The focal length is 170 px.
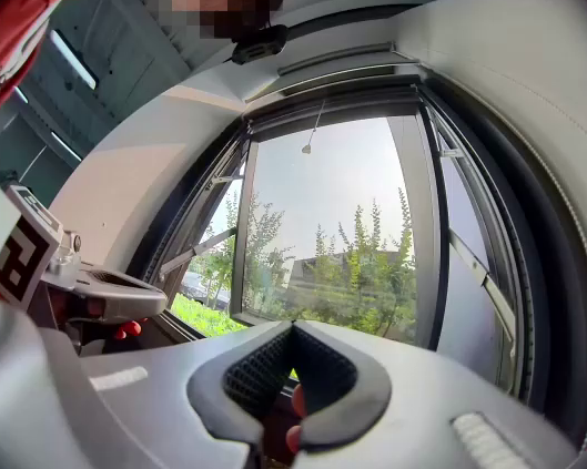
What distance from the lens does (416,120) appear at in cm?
42.7

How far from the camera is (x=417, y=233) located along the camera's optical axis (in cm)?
41.3

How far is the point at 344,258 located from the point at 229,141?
0.587 meters

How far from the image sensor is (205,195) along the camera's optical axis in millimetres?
508

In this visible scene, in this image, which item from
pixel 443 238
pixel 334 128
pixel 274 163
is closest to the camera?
pixel 443 238

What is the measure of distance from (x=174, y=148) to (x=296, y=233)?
1.557 ft

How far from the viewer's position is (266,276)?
60.2cm

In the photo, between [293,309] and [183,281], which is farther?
[293,309]

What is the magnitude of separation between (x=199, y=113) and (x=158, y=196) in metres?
0.328

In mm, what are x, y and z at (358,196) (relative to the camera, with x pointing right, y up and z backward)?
(203, 118, -499)

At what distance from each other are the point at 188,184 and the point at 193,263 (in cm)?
24.8

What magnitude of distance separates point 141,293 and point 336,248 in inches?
18.77

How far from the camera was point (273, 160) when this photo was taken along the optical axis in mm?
655

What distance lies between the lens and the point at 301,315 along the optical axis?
0.531 m

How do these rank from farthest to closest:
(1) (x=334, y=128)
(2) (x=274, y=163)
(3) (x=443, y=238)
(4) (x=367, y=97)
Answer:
(2) (x=274, y=163) > (1) (x=334, y=128) > (4) (x=367, y=97) > (3) (x=443, y=238)

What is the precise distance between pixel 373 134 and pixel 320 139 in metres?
0.191

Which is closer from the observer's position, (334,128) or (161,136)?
(161,136)

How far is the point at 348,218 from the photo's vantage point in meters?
0.505

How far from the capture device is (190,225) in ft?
1.542

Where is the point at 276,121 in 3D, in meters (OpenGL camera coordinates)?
(-0.067, 0.456, -0.607)

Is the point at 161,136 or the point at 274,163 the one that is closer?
the point at 161,136

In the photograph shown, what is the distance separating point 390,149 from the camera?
0.470 meters

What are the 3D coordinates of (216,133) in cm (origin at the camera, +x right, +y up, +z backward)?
(-28.8, 38.4, -55.4)
